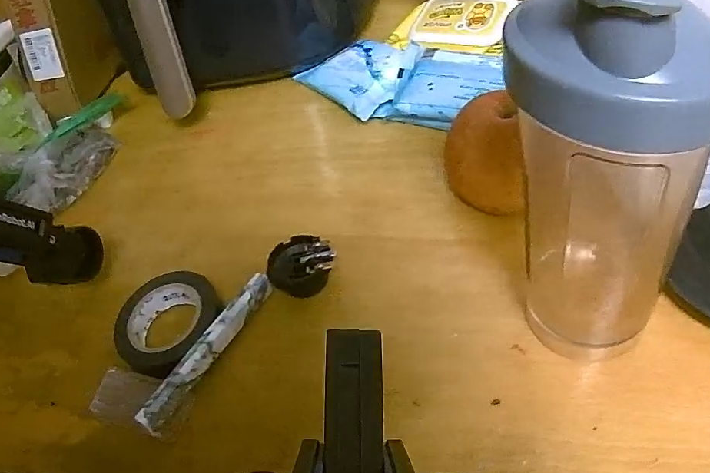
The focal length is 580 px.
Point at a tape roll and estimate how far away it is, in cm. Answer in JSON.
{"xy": [170, 322], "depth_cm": 37.0}
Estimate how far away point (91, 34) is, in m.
0.533
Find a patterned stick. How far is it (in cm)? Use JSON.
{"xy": [208, 345], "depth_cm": 32.6}
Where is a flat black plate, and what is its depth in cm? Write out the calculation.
Location: (352, 444)
Endpoints: (322, 457), (383, 458)
Span in the image = √((383 − 322)² + (458 − 457)²) = 61 px
Real span ≈ 1.3 cm
Depth = focal length × real span ÷ span in the image = 580 × 1.3 ÷ 61 = 12.4 cm
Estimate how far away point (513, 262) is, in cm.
34.3
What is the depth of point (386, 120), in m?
0.449
